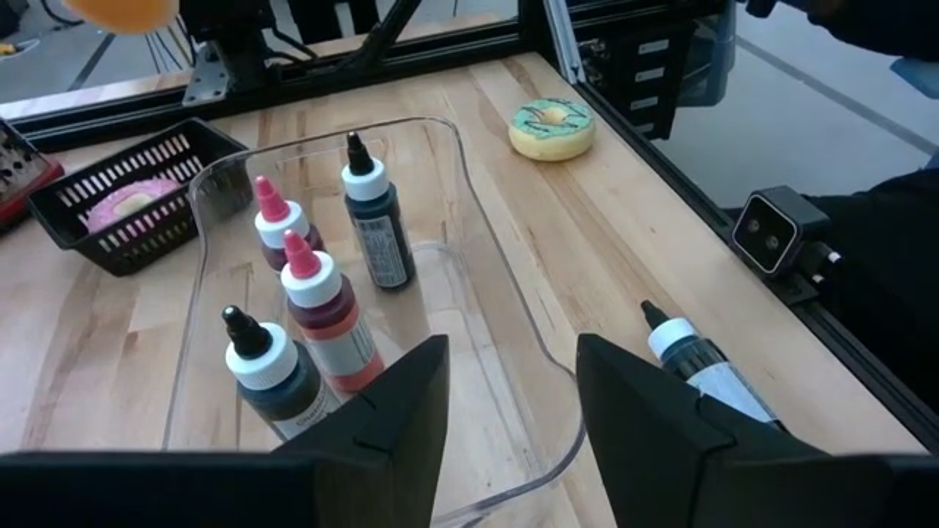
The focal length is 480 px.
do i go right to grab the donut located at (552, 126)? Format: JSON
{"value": true}
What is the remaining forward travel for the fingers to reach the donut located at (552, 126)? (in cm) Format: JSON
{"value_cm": 36.6}
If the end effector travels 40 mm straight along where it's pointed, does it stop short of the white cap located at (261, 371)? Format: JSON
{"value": true}
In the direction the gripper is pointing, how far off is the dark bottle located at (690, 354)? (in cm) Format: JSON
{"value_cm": 13.6}
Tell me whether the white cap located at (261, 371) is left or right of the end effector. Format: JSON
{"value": "left"}
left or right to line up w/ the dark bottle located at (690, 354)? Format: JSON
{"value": "right"}
